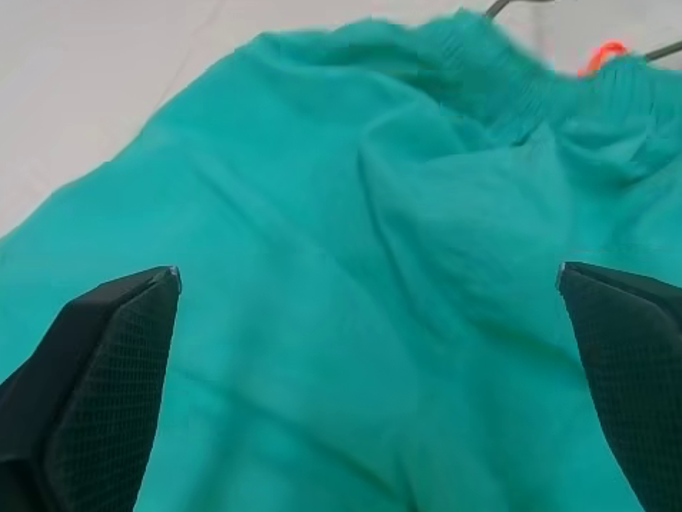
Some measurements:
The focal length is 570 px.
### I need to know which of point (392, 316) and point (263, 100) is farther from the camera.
My answer is point (263, 100).

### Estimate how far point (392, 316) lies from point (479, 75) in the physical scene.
The distance is about 127 mm.

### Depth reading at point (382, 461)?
Its depth is about 167 mm.

